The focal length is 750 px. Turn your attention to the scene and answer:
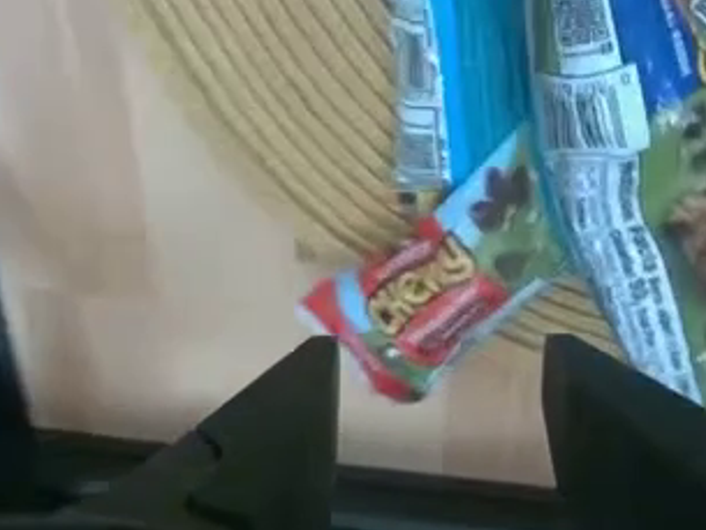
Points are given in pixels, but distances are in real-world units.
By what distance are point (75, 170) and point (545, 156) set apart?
0.126 meters

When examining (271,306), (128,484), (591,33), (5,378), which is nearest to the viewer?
(128,484)

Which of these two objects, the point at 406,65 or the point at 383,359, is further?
the point at 383,359

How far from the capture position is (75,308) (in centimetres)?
22.6

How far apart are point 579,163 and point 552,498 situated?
0.394ft

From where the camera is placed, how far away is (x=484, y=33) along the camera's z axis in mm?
149

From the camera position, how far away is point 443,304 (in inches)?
7.18

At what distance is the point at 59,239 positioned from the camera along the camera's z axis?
0.216 m

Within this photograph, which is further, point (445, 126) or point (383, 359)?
point (383, 359)

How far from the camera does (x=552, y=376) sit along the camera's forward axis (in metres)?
0.100

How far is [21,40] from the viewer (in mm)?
190

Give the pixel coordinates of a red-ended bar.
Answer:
(427, 288)

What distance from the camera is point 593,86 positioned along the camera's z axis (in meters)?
0.141

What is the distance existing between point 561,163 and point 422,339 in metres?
0.060

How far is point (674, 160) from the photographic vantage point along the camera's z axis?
0.151 meters

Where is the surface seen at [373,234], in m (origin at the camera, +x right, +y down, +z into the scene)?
(0.006, -0.008, 0.194)

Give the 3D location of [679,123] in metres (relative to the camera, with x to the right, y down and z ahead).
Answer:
(0.065, -0.028, 0.147)

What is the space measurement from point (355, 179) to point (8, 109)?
0.313 feet
